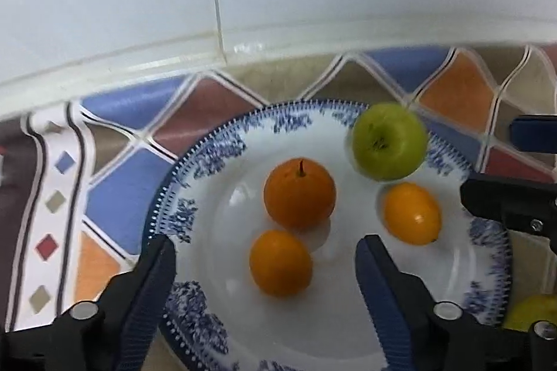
**Planning a pinch grasp on the tangerine near (300, 186): how wide is it? (Unit: inches)**
Something like 1.6 in.

**How far does the camera sit from the apple near (388, 136)? (Unit: inches)**
8.1 in, roughly.

**Which is at less depth: the plate or the tangerine near (300, 186)?**
The plate is nearer.

